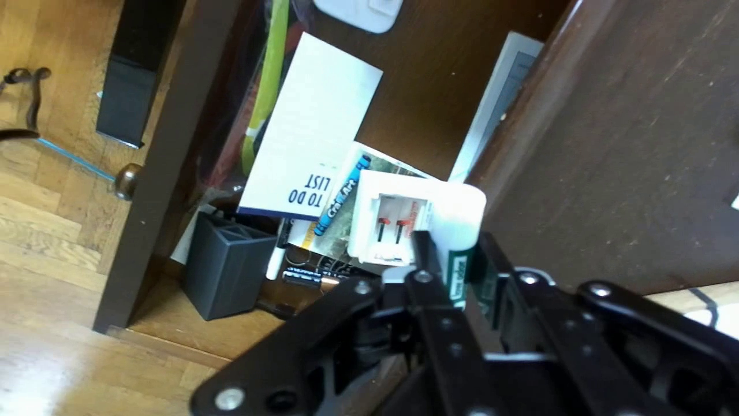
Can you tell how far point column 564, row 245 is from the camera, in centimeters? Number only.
26.0

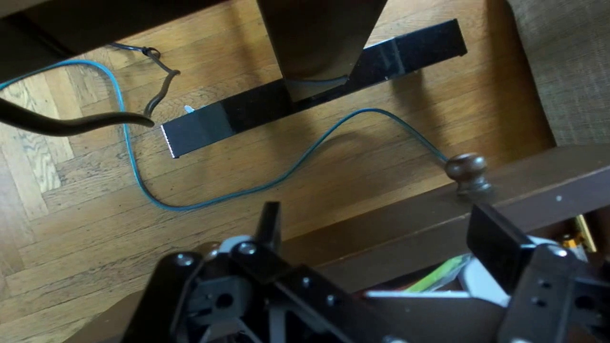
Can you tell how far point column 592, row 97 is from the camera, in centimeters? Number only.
62.4

